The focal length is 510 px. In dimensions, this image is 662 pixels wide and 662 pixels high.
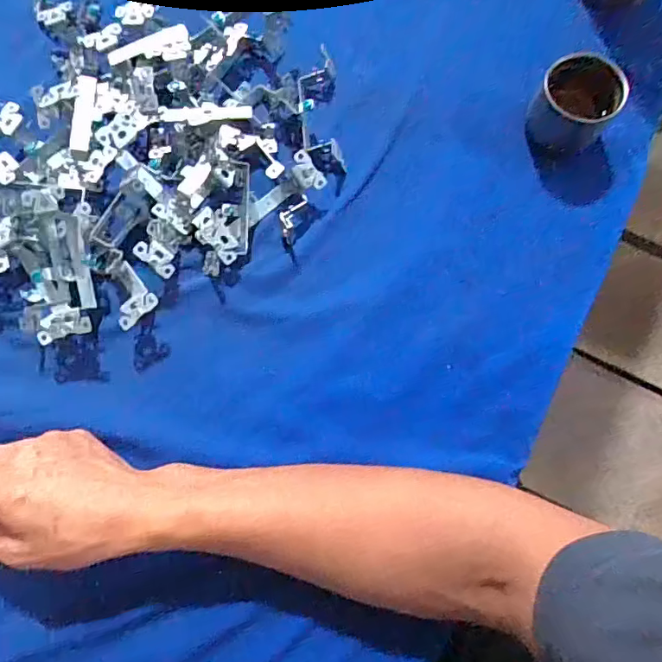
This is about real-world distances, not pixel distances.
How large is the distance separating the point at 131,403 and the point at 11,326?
11.6cm

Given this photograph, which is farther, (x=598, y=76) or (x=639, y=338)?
(x=639, y=338)

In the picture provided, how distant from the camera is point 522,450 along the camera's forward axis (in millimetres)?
380

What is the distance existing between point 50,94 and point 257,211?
0.629 ft

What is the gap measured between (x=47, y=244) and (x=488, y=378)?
35.6cm

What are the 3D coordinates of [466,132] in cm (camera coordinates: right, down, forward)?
(11.7, -17.2, 44.0)

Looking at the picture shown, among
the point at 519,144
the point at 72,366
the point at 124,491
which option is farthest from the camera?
the point at 519,144

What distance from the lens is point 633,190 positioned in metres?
0.41

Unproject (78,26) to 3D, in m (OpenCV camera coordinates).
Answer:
(-0.223, -0.269, 0.449)

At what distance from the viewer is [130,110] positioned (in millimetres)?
413

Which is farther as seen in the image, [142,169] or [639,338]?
[639,338]

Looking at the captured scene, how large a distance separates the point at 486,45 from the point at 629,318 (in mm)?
863

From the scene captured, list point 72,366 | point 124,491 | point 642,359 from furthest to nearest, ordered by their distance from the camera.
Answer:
point 642,359 > point 72,366 > point 124,491

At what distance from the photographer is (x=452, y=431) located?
40.2cm

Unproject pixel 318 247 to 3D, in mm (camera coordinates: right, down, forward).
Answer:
(-10, -70, 426)

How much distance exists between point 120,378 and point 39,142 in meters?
0.21

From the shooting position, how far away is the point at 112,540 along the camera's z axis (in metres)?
0.31

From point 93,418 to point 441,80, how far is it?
0.40 metres

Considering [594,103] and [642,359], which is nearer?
[594,103]

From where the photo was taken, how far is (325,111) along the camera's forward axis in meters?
0.44

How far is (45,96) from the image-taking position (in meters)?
0.42

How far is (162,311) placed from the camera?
402 millimetres

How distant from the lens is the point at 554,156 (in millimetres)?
431
